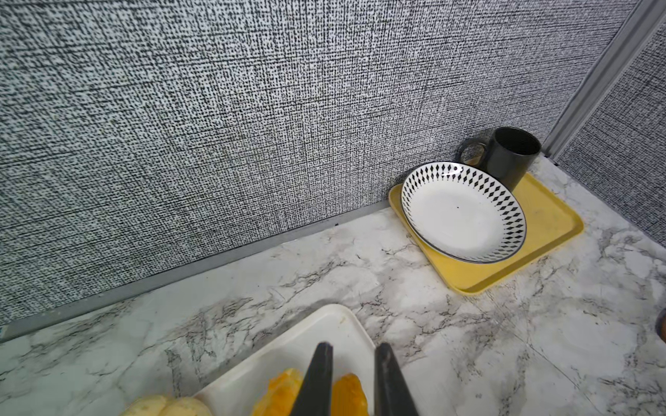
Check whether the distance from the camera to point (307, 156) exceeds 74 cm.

no

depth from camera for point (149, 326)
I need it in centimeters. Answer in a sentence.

The distance from the camera to point (149, 326) is 33.7 cm.

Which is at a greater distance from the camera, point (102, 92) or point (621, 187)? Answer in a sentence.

Between point (102, 92) and point (621, 187), the one lying at greater depth is point (621, 187).

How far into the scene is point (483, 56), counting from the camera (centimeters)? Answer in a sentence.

Judging by eye, point (483, 56) is 38.9 cm from the camera.

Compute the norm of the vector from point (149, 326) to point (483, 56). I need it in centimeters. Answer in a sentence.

Point (149, 326) and point (483, 56) are 58.5 cm apart.

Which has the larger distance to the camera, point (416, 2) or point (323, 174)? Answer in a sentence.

Of point (416, 2) and point (323, 174), the more distant from the viewpoint is point (323, 174).

